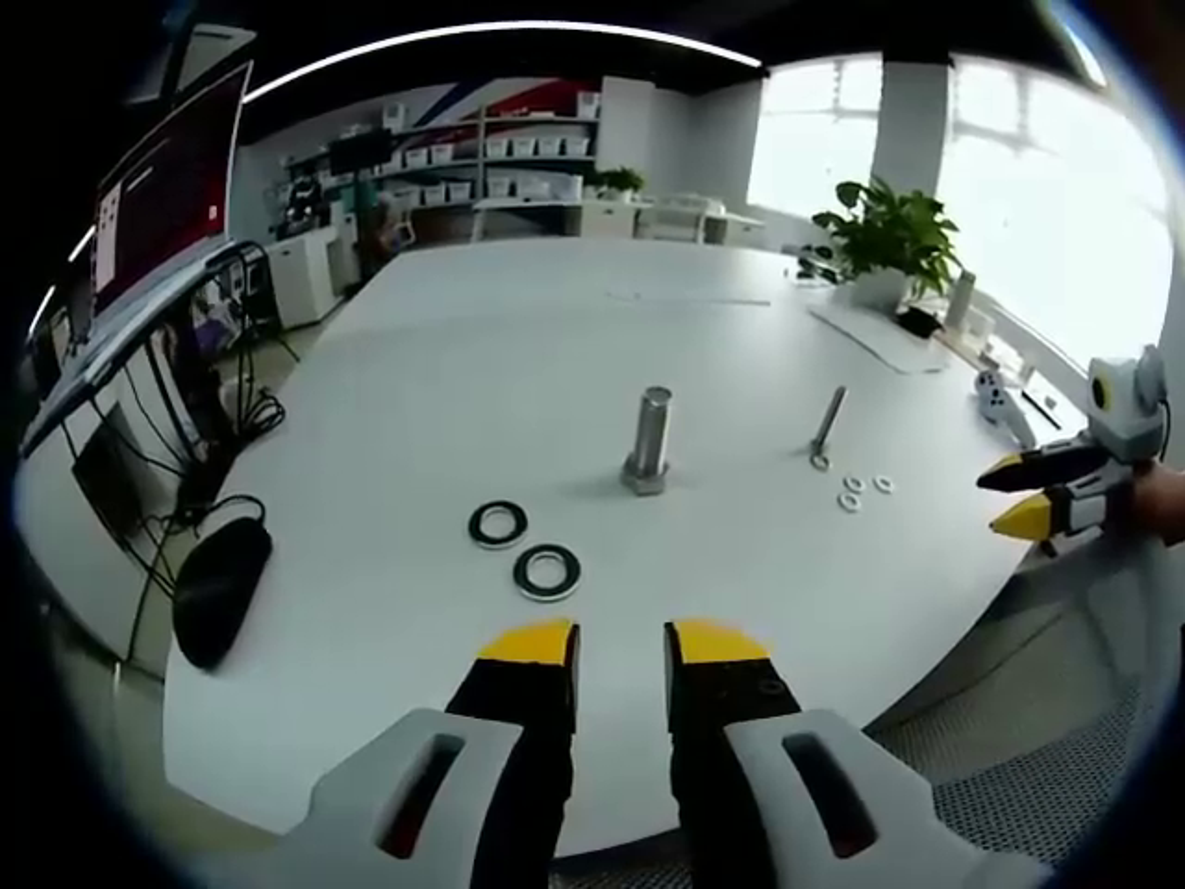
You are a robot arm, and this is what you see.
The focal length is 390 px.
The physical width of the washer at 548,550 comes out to 1.4 inches.
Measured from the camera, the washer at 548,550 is 8.4 inches away.
